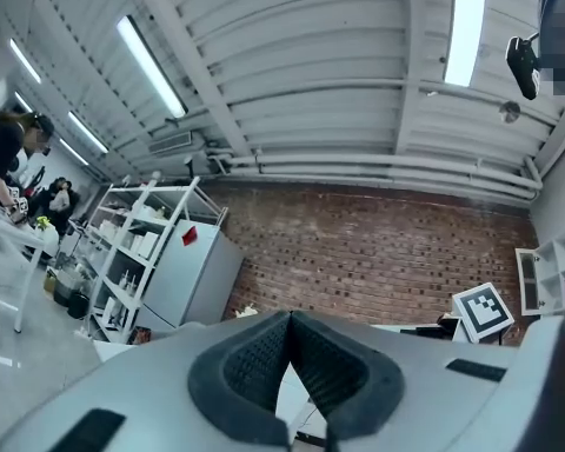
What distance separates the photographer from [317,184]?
2195mm

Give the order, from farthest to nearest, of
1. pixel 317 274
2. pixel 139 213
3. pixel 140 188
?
pixel 140 188
pixel 139 213
pixel 317 274

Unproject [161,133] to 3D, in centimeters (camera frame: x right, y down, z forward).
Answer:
(-213.1, -161.3, 259.0)

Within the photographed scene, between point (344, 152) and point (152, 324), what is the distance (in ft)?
8.85

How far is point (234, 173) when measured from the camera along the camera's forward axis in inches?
94.85

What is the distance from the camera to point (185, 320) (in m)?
1.19

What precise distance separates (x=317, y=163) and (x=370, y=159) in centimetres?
60.3

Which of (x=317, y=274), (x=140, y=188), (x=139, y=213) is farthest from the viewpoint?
(x=140, y=188)

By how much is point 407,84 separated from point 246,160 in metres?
1.86

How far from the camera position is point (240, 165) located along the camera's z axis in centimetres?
237.0

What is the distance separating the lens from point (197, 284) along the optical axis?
129.1 centimetres

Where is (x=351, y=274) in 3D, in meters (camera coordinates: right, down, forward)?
(0.638, 0.458, 1.563)

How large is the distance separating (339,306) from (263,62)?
95.40 inches

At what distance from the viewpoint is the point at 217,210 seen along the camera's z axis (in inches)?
86.25

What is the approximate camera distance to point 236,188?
2.58 m

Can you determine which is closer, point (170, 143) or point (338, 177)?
point (338, 177)

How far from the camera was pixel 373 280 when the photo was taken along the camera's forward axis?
1475 mm

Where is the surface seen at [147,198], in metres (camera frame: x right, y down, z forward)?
(-1.952, -0.393, 2.226)

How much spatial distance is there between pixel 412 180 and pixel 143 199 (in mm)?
3343

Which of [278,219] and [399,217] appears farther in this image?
[278,219]

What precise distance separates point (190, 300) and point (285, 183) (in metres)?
1.78

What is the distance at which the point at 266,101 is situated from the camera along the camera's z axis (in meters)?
1.77

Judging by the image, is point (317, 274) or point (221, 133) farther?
point (221, 133)
